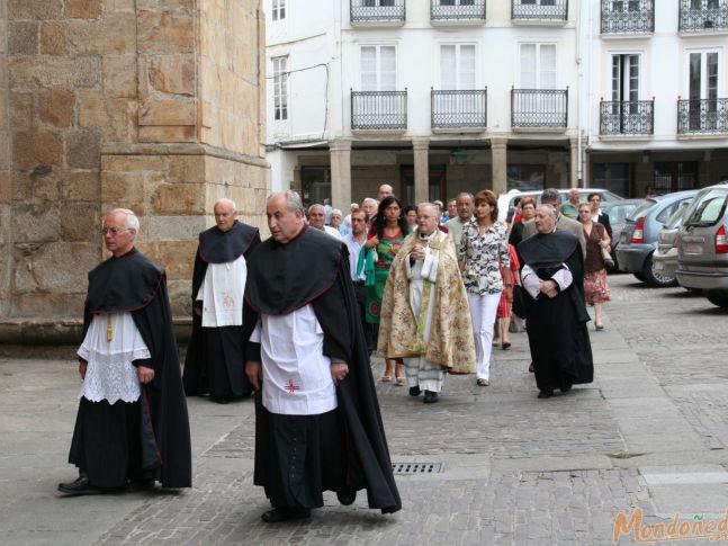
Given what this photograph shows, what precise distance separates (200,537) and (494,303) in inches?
237

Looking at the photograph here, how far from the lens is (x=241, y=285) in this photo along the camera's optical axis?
11124 mm

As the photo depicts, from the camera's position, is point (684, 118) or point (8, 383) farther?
point (684, 118)

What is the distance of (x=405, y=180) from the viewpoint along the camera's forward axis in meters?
42.4

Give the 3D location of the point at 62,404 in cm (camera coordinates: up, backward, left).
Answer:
(-116, -1051, 265)

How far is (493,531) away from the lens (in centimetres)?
632

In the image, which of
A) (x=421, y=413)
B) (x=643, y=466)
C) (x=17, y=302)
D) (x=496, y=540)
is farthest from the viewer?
(x=17, y=302)

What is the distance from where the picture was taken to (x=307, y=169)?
42.9m

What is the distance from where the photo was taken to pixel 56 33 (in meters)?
12.9

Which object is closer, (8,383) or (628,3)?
(8,383)

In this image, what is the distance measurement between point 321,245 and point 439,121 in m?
33.7

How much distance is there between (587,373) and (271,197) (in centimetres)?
511

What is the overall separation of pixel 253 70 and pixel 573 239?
5882mm

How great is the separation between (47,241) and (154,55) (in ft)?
7.59

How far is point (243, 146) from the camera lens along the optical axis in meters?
14.6

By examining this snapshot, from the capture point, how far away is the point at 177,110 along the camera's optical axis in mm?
12719

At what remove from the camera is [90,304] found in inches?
292

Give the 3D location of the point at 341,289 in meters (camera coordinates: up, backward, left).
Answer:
(-0.09, -6.65, 0.12)

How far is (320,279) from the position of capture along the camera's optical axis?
21.5 ft

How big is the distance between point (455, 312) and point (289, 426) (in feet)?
14.6

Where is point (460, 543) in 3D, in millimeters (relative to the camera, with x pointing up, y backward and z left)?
(-1378, -6125, -494)

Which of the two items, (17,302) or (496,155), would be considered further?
(496,155)

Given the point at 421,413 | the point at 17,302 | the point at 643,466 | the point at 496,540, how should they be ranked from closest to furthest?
the point at 496,540
the point at 643,466
the point at 421,413
the point at 17,302
